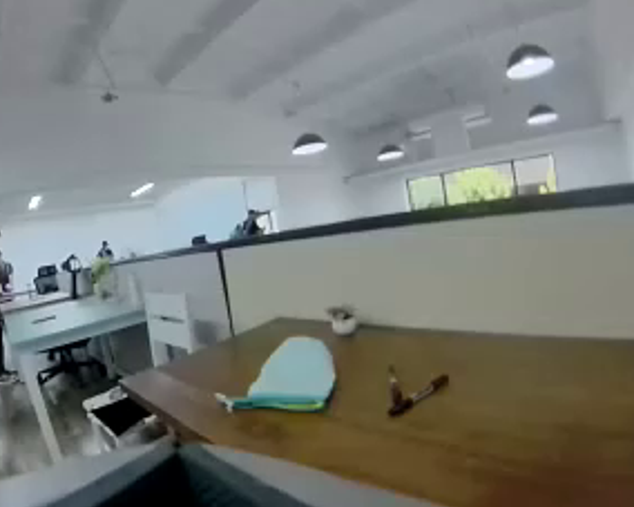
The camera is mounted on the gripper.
> Determine the distance from the surface at (193, 34) to the surface at (344, 92). [feet] Answer in JSON.
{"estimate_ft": 8.9}
> Point to the pouch. Answer in JSON.
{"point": [293, 371]}
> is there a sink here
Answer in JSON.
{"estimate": false}
> Report the depth value at the surface at (103, 360). [feet] Answer in JSON.
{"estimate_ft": 7.9}
